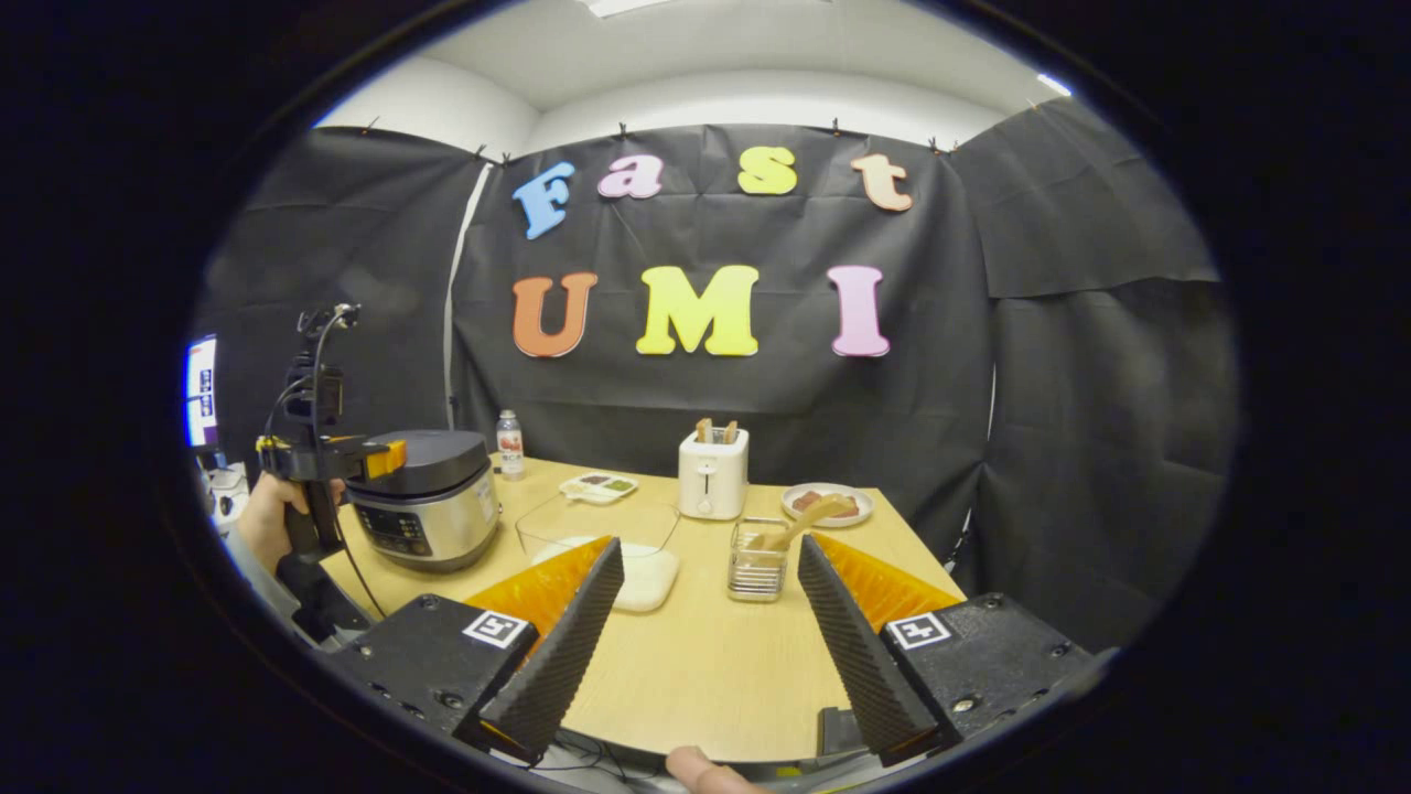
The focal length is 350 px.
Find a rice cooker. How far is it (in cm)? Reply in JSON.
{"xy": [424, 513], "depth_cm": 31.9}
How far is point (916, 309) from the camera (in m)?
0.850
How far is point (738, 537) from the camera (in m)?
0.444
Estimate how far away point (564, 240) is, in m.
0.967
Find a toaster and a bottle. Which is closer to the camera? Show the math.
Toaster: pixel (713, 474), depth ≈ 63.6 cm
Bottle: pixel (508, 444), depth ≈ 75.0 cm
Compare the depths: 63.6 < 75.0
Closer: toaster
